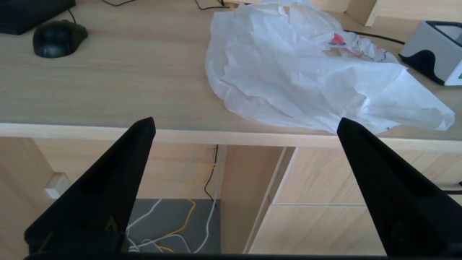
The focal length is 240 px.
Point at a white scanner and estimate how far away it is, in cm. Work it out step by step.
Position in the image: (433, 47)
Edges: (430, 21), (430, 79)
Size in pixels = 79 - 21 = 58 px
Real size ~ 10.6 cm
Distance from the camera = focal length * real size / size in pixels = 240 * 10.6 / 58 = 43.9 cm
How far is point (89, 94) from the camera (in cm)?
29.7
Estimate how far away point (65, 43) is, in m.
0.35
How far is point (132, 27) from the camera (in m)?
0.44
